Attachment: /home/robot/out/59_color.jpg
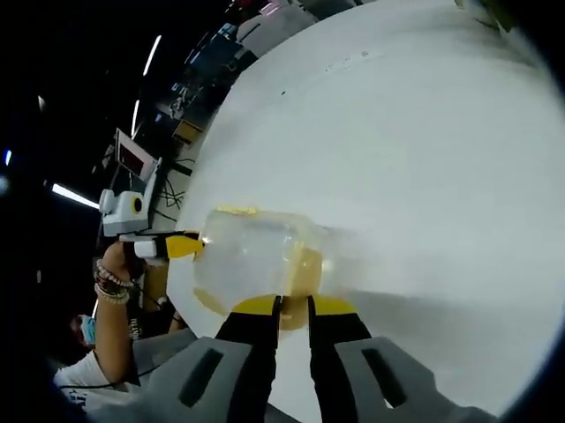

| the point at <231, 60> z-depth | 356.9 cm. |
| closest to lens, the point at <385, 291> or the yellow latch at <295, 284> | The yellow latch at <295, 284>. |
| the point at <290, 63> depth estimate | 42.9 cm. |
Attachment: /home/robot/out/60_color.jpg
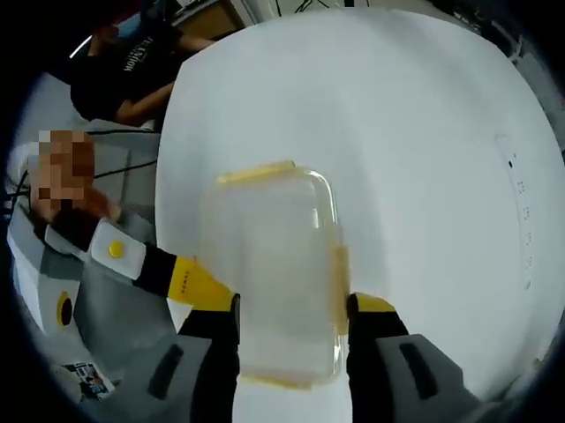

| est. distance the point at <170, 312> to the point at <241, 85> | 38.3 cm. |
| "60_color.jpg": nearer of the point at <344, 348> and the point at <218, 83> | The point at <344, 348>. |
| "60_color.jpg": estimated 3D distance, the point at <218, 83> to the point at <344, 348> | 44.3 cm. |
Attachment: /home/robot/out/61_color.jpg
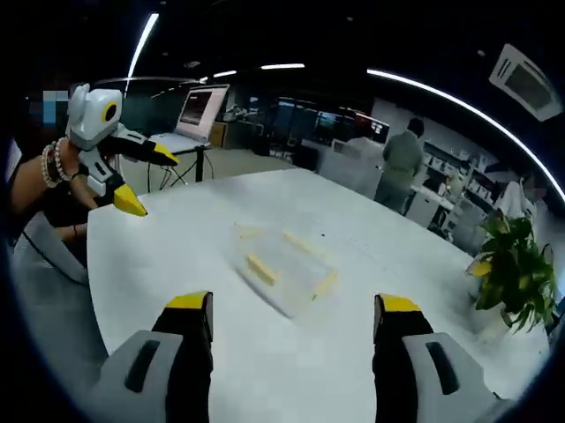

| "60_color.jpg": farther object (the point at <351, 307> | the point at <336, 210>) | The point at <336, 210>. |
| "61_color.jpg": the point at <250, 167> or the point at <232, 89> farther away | The point at <232, 89>. |
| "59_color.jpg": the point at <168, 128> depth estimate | 440.2 cm. |
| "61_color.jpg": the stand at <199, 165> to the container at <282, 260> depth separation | 42.8 cm. |
